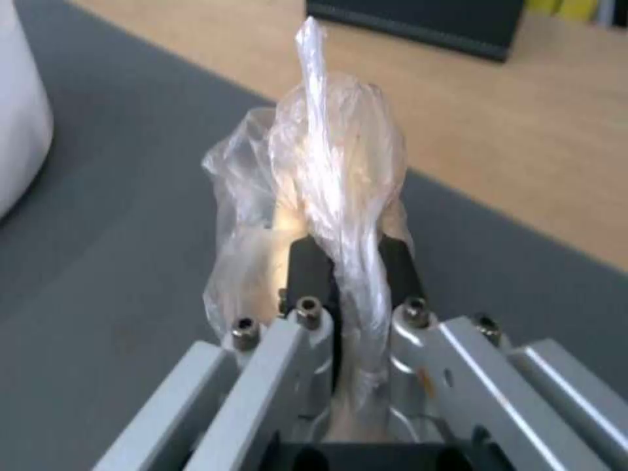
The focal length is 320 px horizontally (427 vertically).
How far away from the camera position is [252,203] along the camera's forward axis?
0.453ft

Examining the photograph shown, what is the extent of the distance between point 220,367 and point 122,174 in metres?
0.190

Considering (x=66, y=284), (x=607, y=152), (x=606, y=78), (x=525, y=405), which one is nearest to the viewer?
(x=525, y=405)

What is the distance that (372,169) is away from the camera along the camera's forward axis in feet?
0.406

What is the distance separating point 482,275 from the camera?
6.89 inches

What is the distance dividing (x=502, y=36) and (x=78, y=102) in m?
0.366

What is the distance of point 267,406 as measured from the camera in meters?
0.064

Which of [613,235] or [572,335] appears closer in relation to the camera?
[572,335]

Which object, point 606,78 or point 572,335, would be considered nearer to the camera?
point 572,335

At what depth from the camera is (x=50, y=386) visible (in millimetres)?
151

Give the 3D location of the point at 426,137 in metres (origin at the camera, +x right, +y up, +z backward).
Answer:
(0.082, 0.055, -0.235)

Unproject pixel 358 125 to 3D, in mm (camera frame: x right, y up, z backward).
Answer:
(18, 33, -128)

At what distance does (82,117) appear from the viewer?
25.6cm

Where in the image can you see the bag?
[320,196]

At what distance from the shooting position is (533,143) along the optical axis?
0.230m

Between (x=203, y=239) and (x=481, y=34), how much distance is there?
27.5cm

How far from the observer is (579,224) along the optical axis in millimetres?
192

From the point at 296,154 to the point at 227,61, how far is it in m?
0.209
